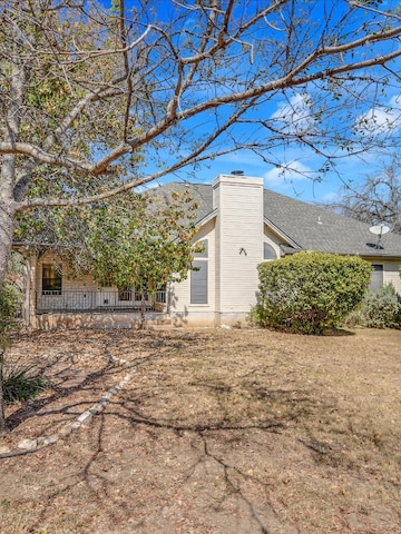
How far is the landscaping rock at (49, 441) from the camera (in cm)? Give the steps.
Endpoints: (37, 443), (58, 438)
True span ~ 25.4 cm
Span in pixels = sqrt((58 - 37)**2 + (443 - 438)**2) = 22 px
Focal length ~ 420 px
Depth = focal length * true span / span in pixels = 420 * 25.4 / 22 = 484.9 cm
